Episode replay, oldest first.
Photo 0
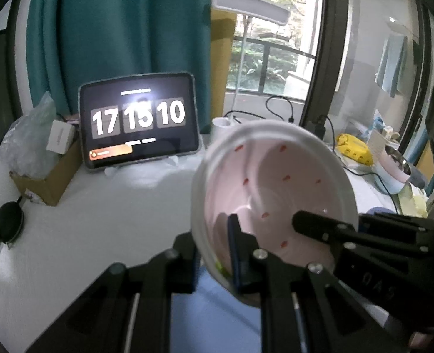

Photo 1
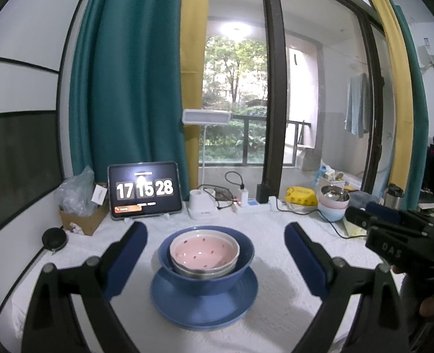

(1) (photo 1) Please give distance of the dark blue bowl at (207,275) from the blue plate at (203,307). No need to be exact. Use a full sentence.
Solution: The distance of the dark blue bowl at (207,275) from the blue plate at (203,307) is about 8 centimetres.
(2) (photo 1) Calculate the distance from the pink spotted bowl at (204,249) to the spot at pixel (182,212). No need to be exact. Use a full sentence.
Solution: The segment joining the pink spotted bowl at (204,249) and the spot at pixel (182,212) has a length of 29 centimetres.
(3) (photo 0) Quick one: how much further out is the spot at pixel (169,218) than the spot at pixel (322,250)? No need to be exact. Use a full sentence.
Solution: The depth of the spot at pixel (169,218) minus the depth of the spot at pixel (322,250) comes out to 15 centimetres.
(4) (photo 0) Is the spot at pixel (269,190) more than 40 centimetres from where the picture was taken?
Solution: No
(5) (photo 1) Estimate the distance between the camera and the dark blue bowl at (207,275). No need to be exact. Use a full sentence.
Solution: Along the camera's viewing axis, the dark blue bowl at (207,275) is 24 centimetres out.
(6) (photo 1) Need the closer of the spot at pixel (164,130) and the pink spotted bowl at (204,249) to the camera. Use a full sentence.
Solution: When the spot at pixel (164,130) and the pink spotted bowl at (204,249) are compared by distance to the camera, the closer is the pink spotted bowl at (204,249).
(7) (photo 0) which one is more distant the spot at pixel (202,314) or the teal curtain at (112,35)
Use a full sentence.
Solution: Comparing how far the spot at pixel (202,314) and the teal curtain at (112,35) are from the camera, the farther is the teal curtain at (112,35).
